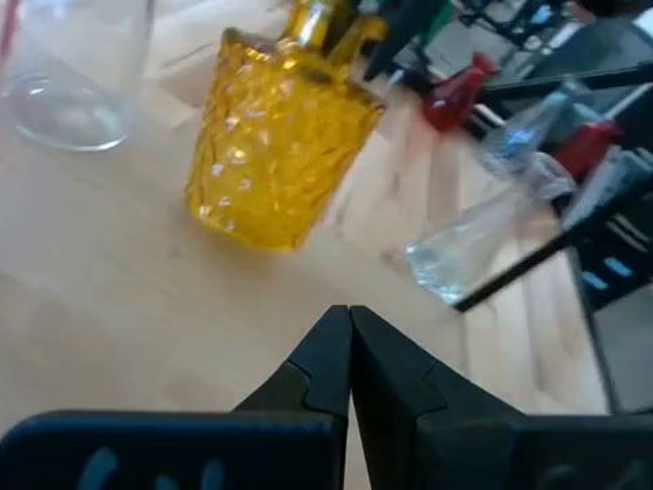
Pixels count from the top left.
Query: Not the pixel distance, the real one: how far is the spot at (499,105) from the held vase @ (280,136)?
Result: 58.2 cm
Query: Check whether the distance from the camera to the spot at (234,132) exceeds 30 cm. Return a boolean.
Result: false
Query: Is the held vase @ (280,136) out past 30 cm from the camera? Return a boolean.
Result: false
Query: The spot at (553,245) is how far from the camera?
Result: 25.0 cm
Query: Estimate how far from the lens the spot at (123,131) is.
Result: 22.5 cm
